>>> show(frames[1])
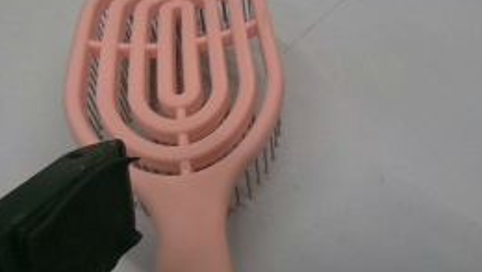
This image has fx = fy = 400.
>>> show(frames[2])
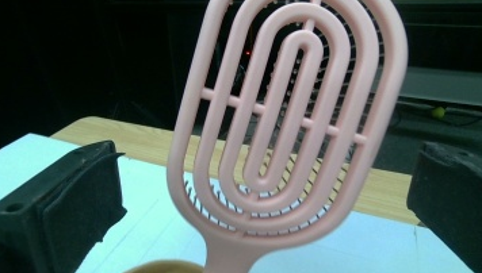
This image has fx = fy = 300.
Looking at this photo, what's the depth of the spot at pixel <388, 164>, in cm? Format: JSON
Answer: {"value_cm": 140}
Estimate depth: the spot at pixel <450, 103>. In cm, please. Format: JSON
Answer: {"value_cm": 167}
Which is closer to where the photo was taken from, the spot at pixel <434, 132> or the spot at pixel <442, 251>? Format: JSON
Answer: {"value": "spot at pixel <442, 251>"}
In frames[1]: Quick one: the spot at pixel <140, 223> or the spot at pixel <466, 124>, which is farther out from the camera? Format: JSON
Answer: {"value": "spot at pixel <466, 124>"}
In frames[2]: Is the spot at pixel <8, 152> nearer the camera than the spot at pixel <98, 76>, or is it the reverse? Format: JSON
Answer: {"value": "spot at pixel <8, 152>"}
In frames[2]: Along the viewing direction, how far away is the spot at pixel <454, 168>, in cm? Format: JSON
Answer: {"value_cm": 7}
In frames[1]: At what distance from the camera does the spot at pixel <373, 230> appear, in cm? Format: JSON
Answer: {"value_cm": 14}
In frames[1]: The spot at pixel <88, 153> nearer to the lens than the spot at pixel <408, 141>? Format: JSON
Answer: {"value": true}
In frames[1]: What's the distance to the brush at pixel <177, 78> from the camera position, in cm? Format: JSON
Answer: {"value_cm": 15}
